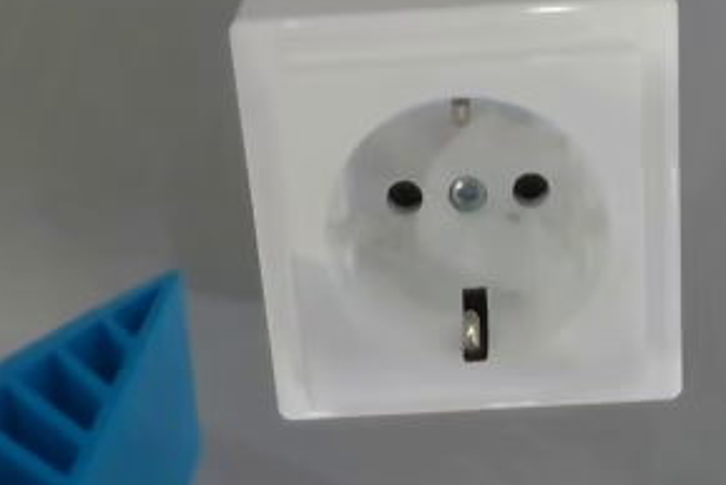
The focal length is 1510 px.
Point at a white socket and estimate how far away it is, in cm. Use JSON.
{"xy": [460, 106], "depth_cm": 22.2}
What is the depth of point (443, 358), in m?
0.223
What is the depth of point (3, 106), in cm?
25.9
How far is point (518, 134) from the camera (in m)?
0.227
